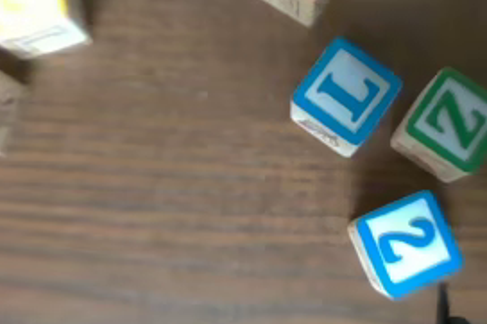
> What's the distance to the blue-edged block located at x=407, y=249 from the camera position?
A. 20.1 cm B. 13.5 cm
A.
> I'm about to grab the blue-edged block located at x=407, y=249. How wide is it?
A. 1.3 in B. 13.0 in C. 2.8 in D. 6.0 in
A.
